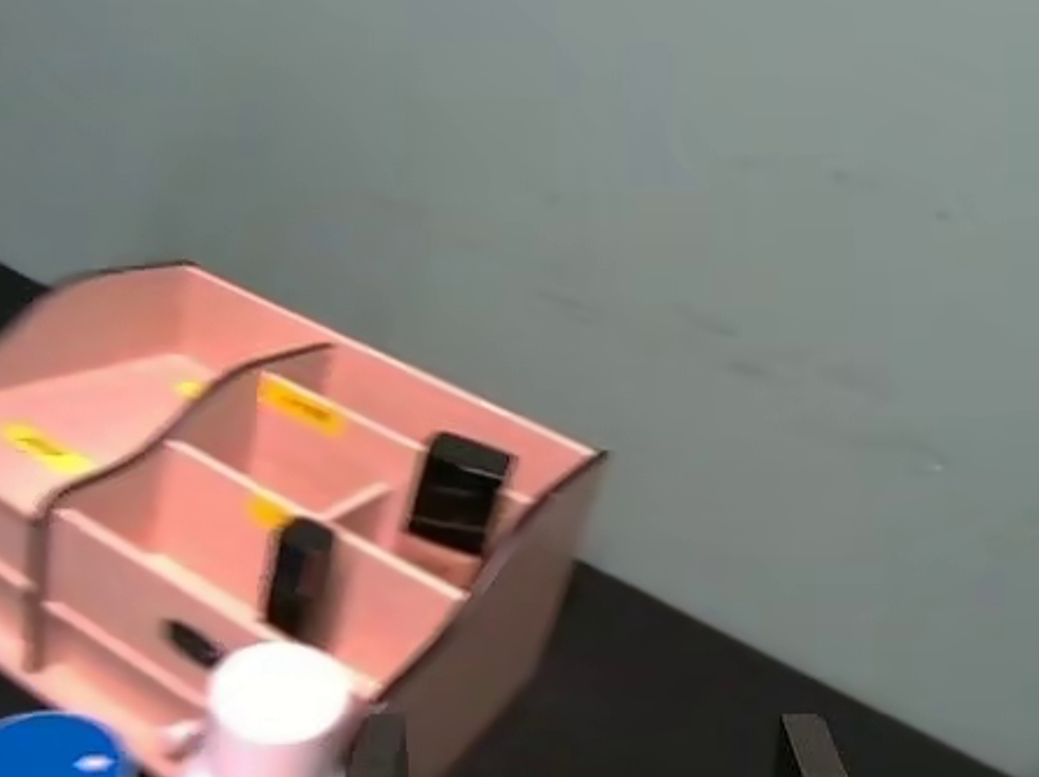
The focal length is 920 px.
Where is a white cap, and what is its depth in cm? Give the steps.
Position in the image: (279, 696)
Endpoints: (208, 715), (345, 728)
Apparent size = sqrt((345 - 208)^2 + (728 - 715)^2) = 138 px
Physical size ≈ 3.4 cm
Distance from the camera = focal length * physical size / apparent size = 920 * 3.4 / 138 = 22.7 cm
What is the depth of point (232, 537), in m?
0.409
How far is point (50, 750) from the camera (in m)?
0.307
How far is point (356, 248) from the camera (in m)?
0.656
